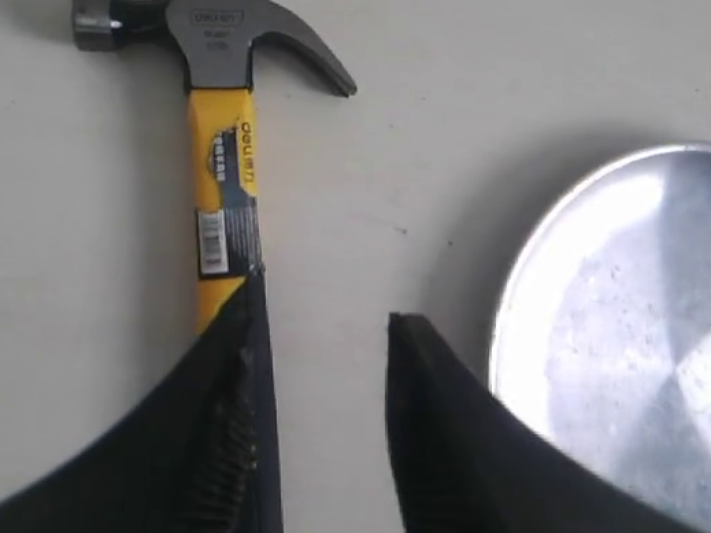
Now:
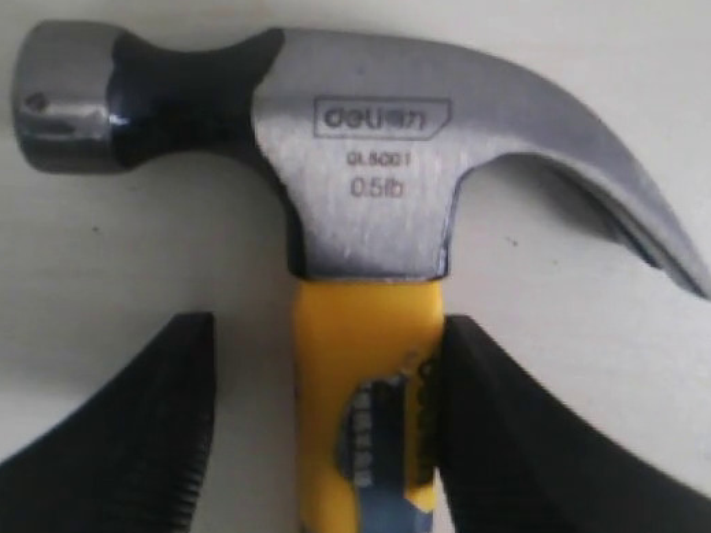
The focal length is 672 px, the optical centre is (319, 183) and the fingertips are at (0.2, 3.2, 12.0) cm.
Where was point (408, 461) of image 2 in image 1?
[241, 169]
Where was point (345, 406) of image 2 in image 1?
[211, 143]
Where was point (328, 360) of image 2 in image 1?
[202, 123]
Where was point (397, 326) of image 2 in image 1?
[230, 106]
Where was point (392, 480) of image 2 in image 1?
[234, 177]
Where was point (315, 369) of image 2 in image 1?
[197, 128]
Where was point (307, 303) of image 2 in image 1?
[193, 99]
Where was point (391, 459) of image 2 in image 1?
[232, 167]
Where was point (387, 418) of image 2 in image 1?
[229, 148]
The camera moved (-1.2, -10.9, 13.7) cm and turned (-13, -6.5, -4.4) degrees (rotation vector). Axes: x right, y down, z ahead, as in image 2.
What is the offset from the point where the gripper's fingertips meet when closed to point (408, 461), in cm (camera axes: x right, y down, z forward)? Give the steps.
Same point in image 1: (241, 169)
Lens distortion: small
Without the rotation = (241, 169) rotated by (13, 6.5, 4.4) degrees = (324, 10)
Shift in y = 10 - 461 = -451 px
Pixels from centre = 10 - 183 = -173 px
Depth = (focal length × move down - pixels from centre × move ahead) / shift = (672 × (-10.9) - (-173) × 13.7) / (-451) = (-7324.8 - (-2370.1)) / (-451) = -4954.7 / (-451) = 11.0 cm
Right of the camera = (x - centre x) × depth / focal length = (408 - 319) × 11.0 / 672 = 1.5 cm
Down from the camera = (y - centre y) × depth / focal length = (461 - 183) × 11.0 / 672 = 4.6 cm
Offset = (right, down, depth) - fingertips = (1.5, 4.6, 11.0) - (0.2, 3.2, 12.0) = (1.3, 1.4, -1.0) cm
Between the fingers? yes
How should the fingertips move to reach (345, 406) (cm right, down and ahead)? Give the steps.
Same point in image 1: (211, 143)
Lens distortion: small
Without the rotation = (211, 143) rotated by (13, 6.5, 4.4) degrees = (295, -19)
Shift in y = -19 - 406 = -425 px
Pixels from centre = -19 - 183 = -202 px
Depth = (focal length × move down - pixels from centre × move ahead) / shift = (672 × (-10.9) - (-202) × 13.7) / (-425) = (-7324.8 - (-2767.4)) / (-425) = -4557.4 / (-425) = 10.7 cm
Right of the camera = (x - centre x) × depth / focal length = (345 - 319) × 10.7 / 672 = 0.4 cm
Down from the camera = (y - centre y) × depth / focal length = (406 - 183) × 10.7 / 672 = 3.6 cm
Offset = (right, down, depth) - fingertips = (0.4, 3.6, 10.7) - (0.2, 3.2, 12.0) = (0.2, 0.4, -1.3) cm
Between the fingers? yes
